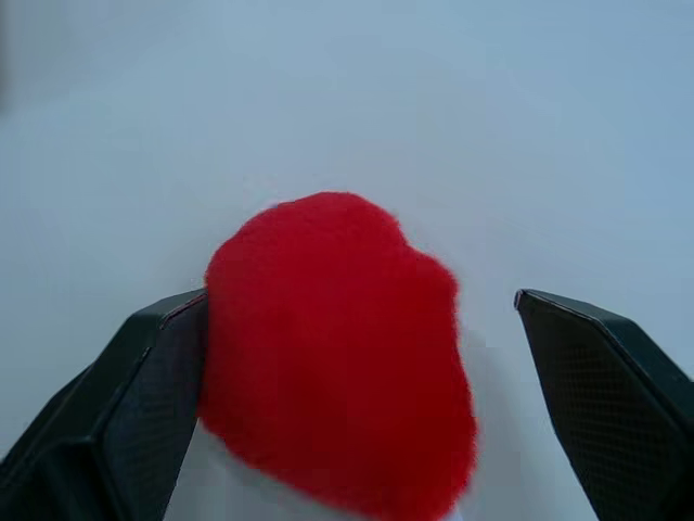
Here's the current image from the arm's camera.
The depth of point <638, 448> is 0.06 m.
In camera coordinates, point <382, 494> has a depth of 0.08 m.
Relative to the camera, point <389, 283> sits at a depth of 0.10 m.
